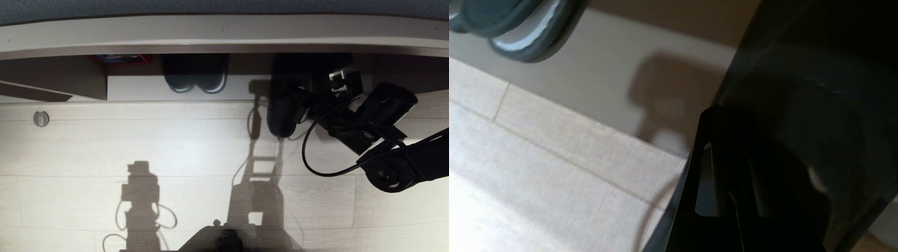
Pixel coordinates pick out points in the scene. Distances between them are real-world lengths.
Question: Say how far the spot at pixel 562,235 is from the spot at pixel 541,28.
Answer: About 18.2 cm apart.

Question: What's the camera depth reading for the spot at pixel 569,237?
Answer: Roughly 30.0 cm.

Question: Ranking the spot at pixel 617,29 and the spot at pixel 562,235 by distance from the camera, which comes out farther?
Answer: The spot at pixel 562,235 is the farther one.

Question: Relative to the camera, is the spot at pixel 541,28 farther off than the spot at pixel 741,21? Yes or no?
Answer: Yes.

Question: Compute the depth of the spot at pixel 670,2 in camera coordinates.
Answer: Maybe 20.2 cm.

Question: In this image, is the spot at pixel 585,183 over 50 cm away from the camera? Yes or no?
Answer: No.

